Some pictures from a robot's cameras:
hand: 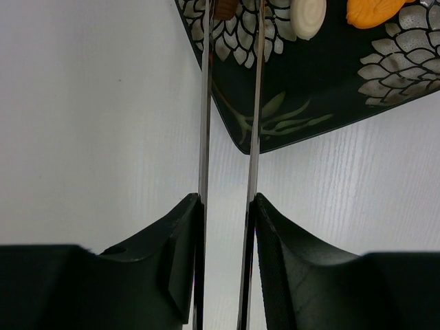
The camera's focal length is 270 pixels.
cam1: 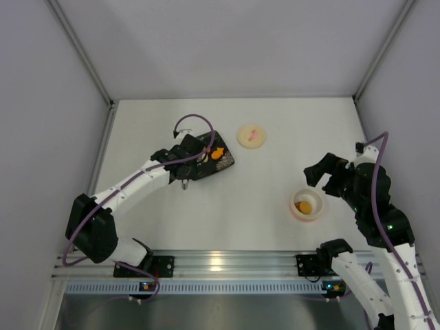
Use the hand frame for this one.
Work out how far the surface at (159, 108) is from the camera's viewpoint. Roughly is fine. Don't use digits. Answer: Twenty-four centimetres
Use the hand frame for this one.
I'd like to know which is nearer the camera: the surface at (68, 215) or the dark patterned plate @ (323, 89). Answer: The dark patterned plate @ (323, 89)
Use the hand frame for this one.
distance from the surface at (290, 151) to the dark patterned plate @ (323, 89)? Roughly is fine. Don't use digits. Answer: Six centimetres
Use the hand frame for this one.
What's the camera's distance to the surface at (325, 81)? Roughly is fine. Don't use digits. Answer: Twenty-two centimetres
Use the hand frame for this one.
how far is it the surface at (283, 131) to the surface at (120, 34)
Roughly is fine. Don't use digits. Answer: Sixteen centimetres
